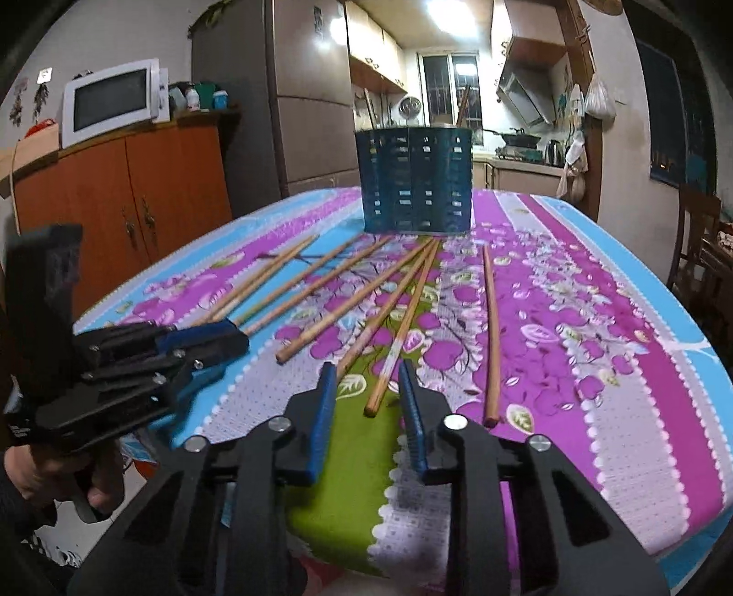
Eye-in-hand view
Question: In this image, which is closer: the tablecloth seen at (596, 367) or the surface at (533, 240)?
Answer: That would be the tablecloth seen at (596, 367).

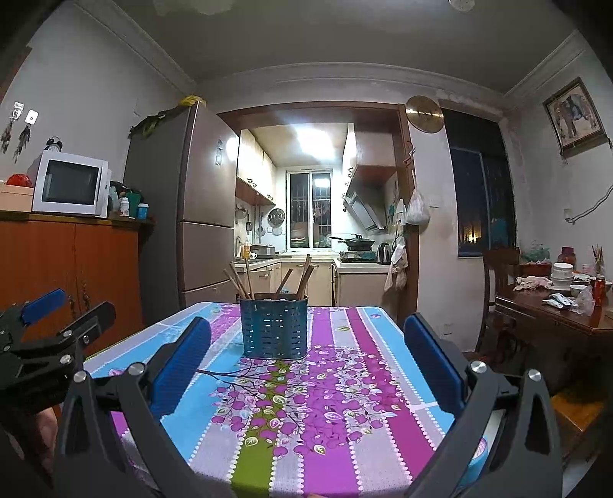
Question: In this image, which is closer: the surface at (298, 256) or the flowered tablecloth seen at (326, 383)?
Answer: That would be the flowered tablecloth seen at (326, 383).

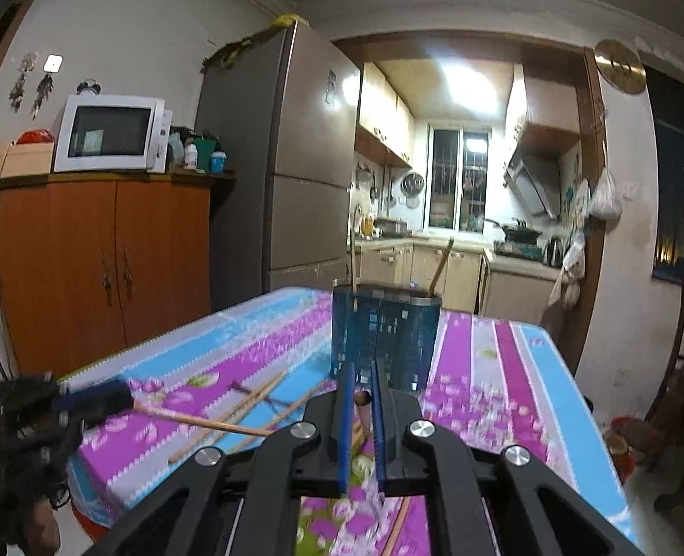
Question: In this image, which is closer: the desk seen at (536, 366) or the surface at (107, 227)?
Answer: That would be the desk seen at (536, 366).

